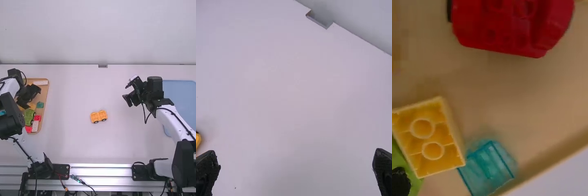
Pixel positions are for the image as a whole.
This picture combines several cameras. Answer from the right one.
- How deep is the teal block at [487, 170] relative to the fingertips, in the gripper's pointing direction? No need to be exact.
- about 0.03 m
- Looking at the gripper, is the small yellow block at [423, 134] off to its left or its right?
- left
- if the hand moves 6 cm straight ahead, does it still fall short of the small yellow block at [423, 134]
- nope
